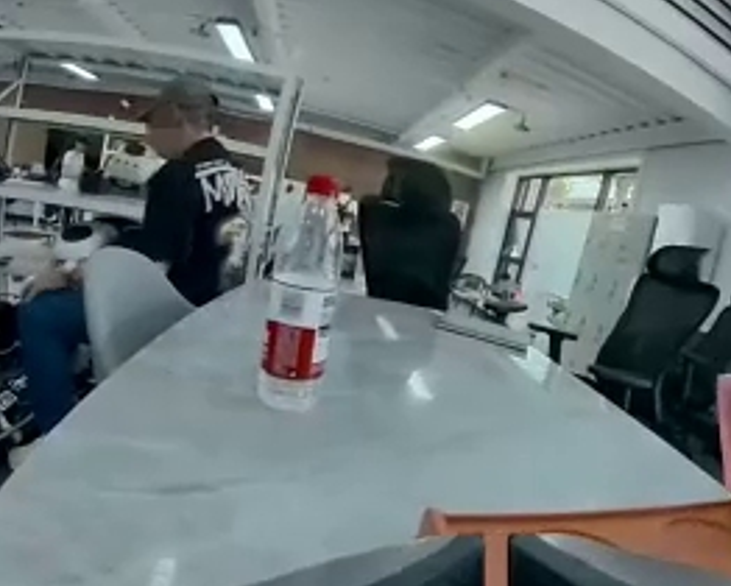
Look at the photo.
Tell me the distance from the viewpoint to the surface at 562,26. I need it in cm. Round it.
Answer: 217
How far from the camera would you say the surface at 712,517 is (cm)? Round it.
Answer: 19
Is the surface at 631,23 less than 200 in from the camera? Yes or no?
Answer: yes
